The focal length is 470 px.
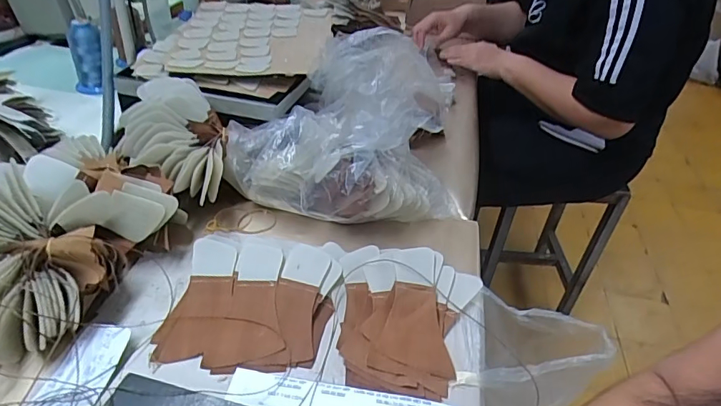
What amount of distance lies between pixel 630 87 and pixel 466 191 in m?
0.405

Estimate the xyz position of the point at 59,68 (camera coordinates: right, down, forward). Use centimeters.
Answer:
(-55.4, -24.7, 87.5)

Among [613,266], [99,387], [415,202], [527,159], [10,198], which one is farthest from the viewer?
[613,266]

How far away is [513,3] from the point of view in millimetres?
1161

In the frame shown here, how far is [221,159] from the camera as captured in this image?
1.872ft

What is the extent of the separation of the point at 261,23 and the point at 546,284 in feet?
3.766

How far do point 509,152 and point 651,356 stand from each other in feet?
2.713

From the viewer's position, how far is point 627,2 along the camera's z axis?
30.69 inches

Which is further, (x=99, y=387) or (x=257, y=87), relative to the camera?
(x=257, y=87)

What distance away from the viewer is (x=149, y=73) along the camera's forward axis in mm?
658

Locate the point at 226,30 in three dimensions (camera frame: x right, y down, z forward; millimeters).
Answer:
(-220, -284, 780)

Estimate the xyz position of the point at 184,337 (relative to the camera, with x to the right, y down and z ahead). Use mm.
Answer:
(-171, 130, 460)

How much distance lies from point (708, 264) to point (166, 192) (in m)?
1.860

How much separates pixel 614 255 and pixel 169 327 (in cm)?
160.1

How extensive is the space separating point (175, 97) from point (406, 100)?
293 millimetres

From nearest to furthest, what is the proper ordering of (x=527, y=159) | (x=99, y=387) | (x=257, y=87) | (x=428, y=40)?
(x=99, y=387) → (x=257, y=87) → (x=527, y=159) → (x=428, y=40)

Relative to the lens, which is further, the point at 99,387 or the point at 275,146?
the point at 275,146

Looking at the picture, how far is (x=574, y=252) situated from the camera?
182.8cm

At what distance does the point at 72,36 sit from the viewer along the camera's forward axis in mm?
753

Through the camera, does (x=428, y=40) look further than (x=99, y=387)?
Yes

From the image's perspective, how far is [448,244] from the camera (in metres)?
0.614

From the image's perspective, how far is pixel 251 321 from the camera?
47.4 centimetres

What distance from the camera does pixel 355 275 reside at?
522 millimetres
